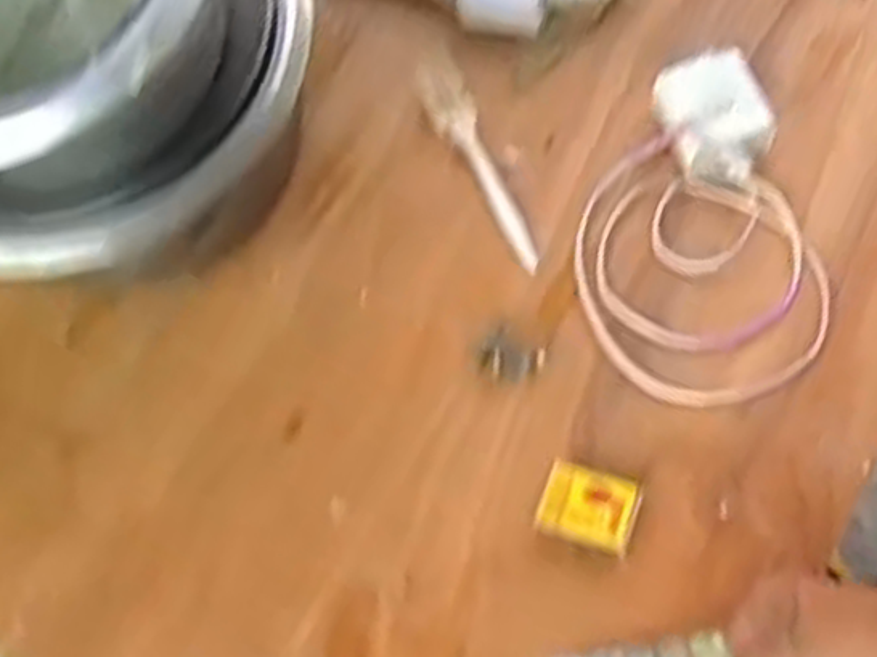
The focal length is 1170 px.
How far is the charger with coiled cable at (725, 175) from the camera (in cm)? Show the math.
Opposite edges: (659, 73), (767, 395)
True size ≈ 19.3 cm
Apparent size = sqrt((767 - 659)^2 + (395 - 73)^2) = 340 px
Distance = focal length * true size / apparent size = 1170 * 19.3 / 340 = 66.4 cm
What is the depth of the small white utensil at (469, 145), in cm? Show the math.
Opposite edges: (425, 59), (533, 275)
True size ≈ 14.4 cm
Apparent size = sqrt((533 - 425)^2 + (275 - 59)^2) = 241 px
Distance = focal length * true size / apparent size = 1170 * 14.4 / 241 = 69.9 cm
